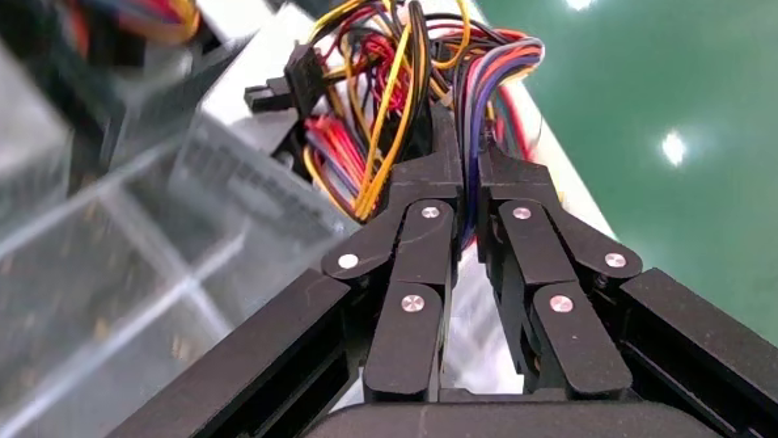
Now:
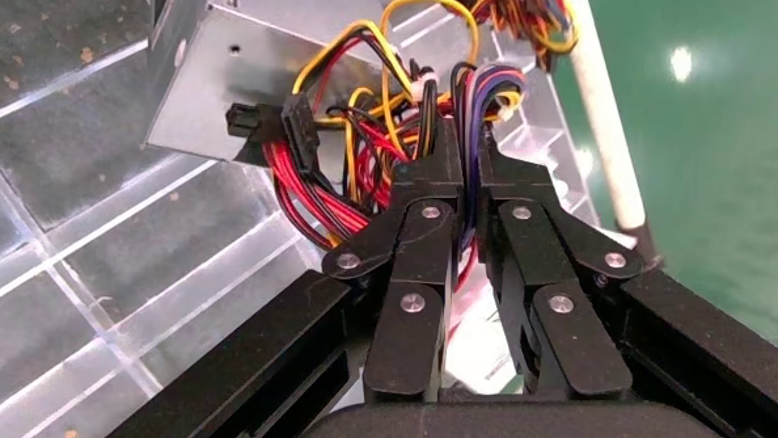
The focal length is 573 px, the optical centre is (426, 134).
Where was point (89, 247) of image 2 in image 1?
out of view
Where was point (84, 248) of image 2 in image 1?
out of view
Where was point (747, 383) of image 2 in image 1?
on the gripper
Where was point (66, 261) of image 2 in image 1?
out of view
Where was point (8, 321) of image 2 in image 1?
out of view
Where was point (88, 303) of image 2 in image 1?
out of view
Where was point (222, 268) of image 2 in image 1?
out of view
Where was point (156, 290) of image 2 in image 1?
out of view
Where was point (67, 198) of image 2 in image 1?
out of view
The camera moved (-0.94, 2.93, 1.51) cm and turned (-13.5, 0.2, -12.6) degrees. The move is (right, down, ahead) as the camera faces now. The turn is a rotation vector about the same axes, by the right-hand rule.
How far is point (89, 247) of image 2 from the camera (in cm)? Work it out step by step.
Match in image 1: out of view, so can't triangulate
Estimated depth ≈ 33.9 cm
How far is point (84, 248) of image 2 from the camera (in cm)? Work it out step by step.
Match in image 1: out of view, so can't triangulate
Estimated depth ≈ 33.7 cm
